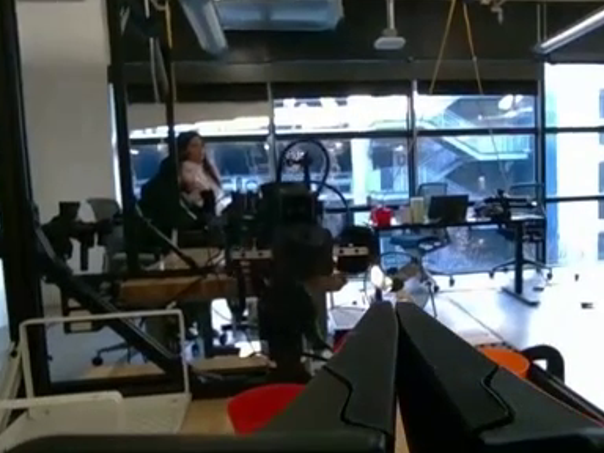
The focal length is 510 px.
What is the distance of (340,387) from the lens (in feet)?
0.23

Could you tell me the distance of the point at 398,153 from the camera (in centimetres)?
498.1

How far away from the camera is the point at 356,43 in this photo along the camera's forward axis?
16.435 feet

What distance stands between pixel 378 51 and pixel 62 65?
275.2 cm

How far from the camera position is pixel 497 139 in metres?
4.95

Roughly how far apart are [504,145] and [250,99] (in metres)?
2.53

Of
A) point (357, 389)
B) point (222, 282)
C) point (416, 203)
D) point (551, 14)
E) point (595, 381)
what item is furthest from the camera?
point (551, 14)

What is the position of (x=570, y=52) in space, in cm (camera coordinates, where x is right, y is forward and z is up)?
(268.5, 490.9, 174.6)

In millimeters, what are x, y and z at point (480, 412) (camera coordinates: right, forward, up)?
(22, 62, -23)

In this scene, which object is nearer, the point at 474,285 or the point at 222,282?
the point at 222,282

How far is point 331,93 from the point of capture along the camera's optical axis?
502.0 cm

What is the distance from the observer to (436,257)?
495.9cm

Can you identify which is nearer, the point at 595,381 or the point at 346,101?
the point at 595,381

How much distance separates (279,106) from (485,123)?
2.03m

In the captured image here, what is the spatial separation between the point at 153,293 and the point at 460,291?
3789 millimetres

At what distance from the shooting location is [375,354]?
0.08 meters

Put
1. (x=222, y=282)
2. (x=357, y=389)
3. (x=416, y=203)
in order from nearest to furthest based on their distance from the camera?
1. (x=357, y=389)
2. (x=222, y=282)
3. (x=416, y=203)

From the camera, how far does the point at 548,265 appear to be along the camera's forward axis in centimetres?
494.7

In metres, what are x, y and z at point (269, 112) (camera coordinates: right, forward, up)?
(-0.296, 5.034, 1.095)

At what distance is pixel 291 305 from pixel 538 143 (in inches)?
192.87

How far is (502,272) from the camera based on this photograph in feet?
16.44

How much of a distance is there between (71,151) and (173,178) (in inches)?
69.30

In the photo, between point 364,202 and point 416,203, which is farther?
point 364,202
